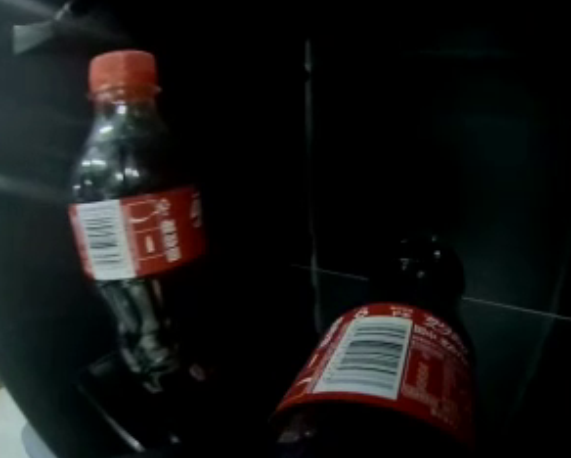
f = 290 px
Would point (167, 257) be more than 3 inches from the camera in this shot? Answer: yes
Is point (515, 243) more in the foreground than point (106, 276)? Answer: no
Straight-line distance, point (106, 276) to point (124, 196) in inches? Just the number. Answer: 1.3
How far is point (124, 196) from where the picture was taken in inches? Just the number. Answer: 4.5
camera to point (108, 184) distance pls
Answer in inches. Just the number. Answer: 4.4
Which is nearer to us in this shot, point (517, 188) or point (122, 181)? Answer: point (122, 181)
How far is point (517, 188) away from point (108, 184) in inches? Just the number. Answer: 10.0
